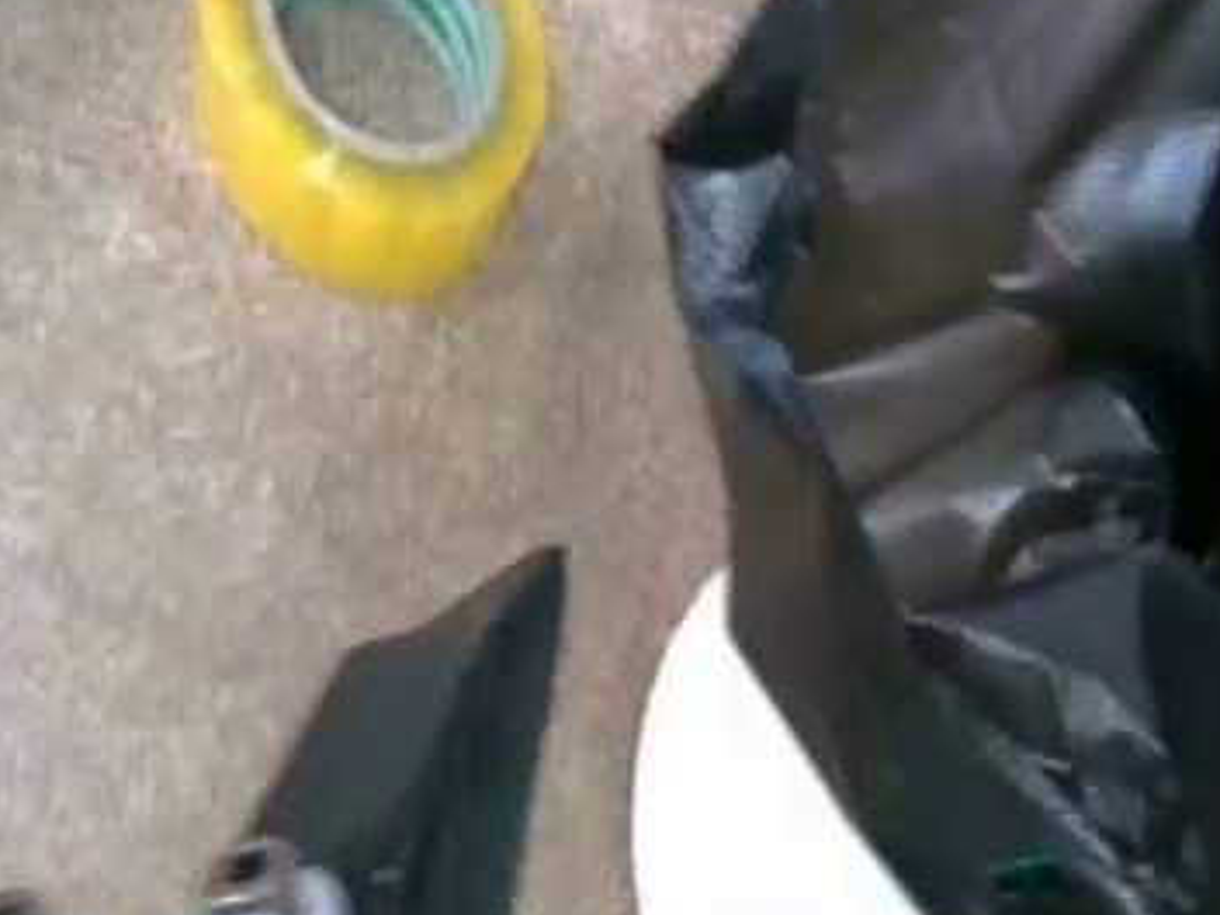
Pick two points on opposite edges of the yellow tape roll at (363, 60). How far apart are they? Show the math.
Real size ≈ 12.1 cm
Endpoints: (199, 60), (545, 60)
Size in the image = 545 - 199 = 346 px
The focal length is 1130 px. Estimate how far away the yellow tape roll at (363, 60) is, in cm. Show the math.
Depth = focal length × real size / size in the image = 1130 × 12.1 / 346 = 39.5 cm
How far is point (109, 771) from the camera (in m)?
0.350
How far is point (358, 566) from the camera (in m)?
0.402
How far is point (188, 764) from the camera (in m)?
0.363
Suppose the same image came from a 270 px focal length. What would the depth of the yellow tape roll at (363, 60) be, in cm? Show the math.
Depth = focal length × real size / size in the image = 270 × 12.1 / 346 = 9.4 cm
